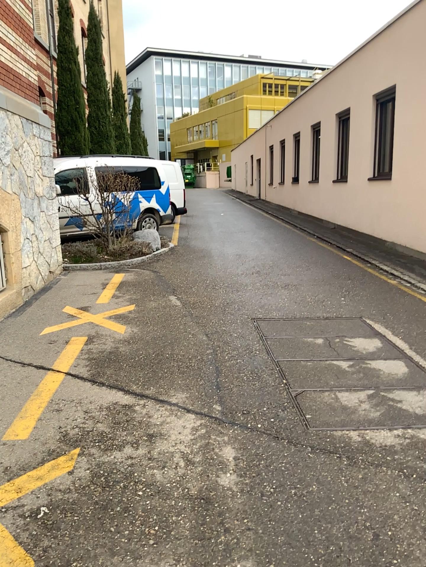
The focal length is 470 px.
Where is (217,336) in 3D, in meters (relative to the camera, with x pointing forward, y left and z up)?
(4.40, -0.05, -0.55)

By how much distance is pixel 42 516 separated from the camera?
2117 mm

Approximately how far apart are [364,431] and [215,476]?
3.27ft

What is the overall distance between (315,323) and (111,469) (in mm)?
2830

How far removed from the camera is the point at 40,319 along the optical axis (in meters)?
4.86

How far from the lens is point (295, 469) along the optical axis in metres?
2.45

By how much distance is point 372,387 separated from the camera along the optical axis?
339 cm

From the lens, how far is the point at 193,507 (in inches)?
85.3

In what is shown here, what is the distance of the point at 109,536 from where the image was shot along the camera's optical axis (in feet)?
6.54

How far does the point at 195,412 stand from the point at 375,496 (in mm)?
1188

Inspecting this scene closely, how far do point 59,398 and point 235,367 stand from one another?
1.33m

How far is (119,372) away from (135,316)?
4.39 ft

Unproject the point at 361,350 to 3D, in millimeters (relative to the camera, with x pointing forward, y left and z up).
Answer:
(4055, -1283, -625)

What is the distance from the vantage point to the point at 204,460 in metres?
2.51

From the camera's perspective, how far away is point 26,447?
261 centimetres

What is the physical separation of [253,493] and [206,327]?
2.44m

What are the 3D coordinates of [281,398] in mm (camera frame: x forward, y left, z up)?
(3230, -476, -831)

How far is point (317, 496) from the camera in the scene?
88.5 inches
